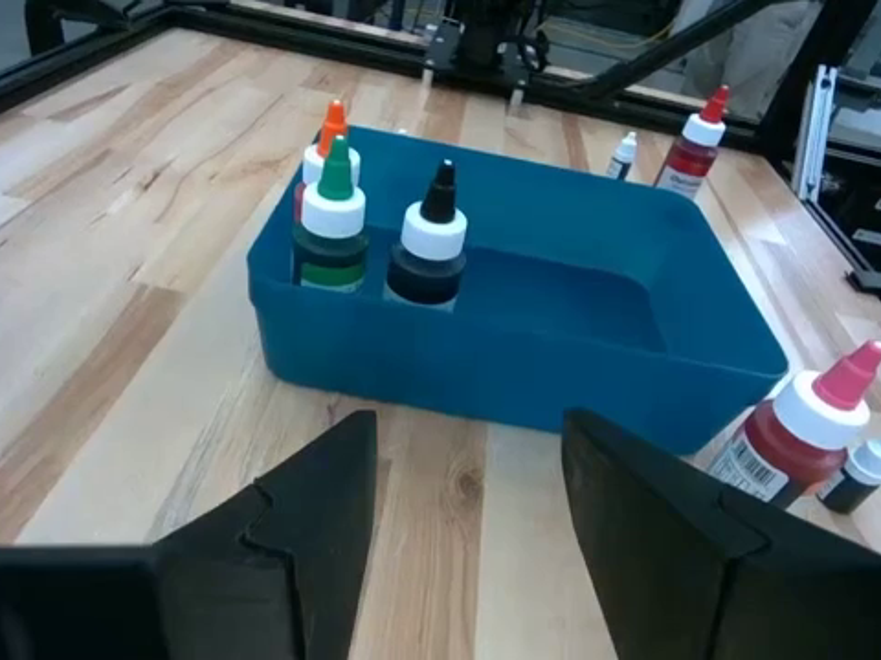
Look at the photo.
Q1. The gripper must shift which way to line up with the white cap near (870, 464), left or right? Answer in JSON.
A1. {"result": "right"}

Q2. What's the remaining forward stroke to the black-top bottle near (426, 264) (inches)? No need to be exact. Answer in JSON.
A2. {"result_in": 6}

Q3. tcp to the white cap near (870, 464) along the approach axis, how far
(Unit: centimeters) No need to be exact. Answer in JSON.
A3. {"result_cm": 15}

